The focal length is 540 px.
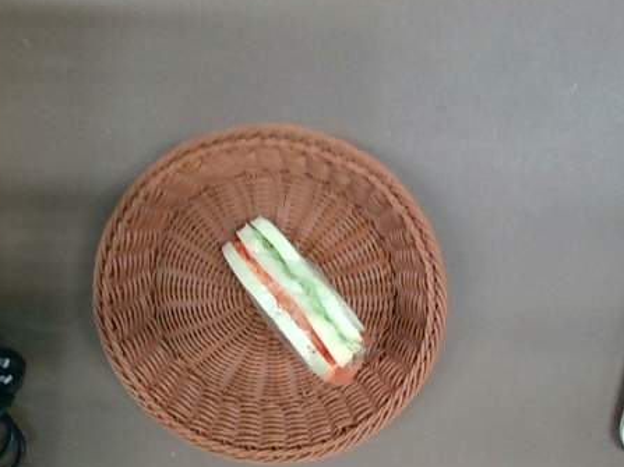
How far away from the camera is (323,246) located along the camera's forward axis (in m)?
0.476

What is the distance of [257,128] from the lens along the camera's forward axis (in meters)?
0.423

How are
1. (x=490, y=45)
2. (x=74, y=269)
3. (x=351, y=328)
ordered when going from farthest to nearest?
1. (x=74, y=269)
2. (x=490, y=45)
3. (x=351, y=328)

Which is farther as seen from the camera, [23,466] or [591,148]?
[23,466]

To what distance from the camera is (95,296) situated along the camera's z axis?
1.469ft

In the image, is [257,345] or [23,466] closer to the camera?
[257,345]

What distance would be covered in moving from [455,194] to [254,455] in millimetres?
294

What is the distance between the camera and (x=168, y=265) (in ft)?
1.592

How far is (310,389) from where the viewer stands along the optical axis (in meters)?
0.502

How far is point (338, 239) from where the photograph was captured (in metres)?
0.476

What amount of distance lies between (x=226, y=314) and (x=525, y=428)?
31.9cm

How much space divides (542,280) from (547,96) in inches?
6.45

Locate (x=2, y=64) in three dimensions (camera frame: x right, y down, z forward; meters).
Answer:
(-0.262, -0.142, 0.472)

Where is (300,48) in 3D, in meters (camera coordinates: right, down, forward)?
(-0.009, -0.154, 0.468)

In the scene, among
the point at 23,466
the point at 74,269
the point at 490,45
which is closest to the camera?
the point at 490,45

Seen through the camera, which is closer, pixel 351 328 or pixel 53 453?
pixel 351 328

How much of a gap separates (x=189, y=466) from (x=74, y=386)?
0.139 m

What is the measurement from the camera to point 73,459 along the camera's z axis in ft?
1.750

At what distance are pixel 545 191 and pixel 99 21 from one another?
40.9 cm

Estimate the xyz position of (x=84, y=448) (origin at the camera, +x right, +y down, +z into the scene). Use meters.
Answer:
(-0.231, 0.218, 0.531)

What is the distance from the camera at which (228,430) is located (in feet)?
1.586

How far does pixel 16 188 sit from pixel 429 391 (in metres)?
0.427

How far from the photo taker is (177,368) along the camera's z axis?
49.7 centimetres
